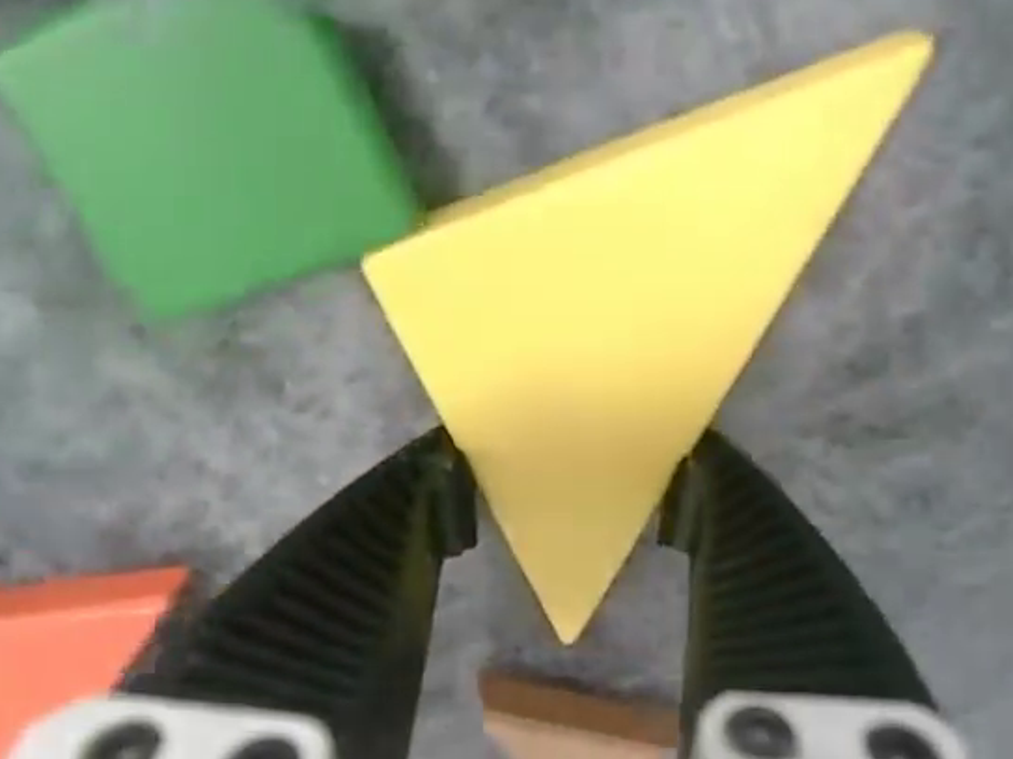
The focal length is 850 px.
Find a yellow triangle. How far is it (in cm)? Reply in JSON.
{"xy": [637, 269], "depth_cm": 10.3}
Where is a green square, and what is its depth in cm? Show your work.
Position in the image: (200, 166)
Endpoints: (78, 213), (348, 57)
Apparent span = √((348 - 78)² + (213 - 57)²) = 312 px
Physical span ≈ 3.5 cm
Distance from the camera = focal length × physical span / apparent span = 850 × 3.5 / 312 = 9.5 cm
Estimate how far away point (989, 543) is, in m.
0.132
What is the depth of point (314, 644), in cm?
8.5
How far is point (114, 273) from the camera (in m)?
0.099
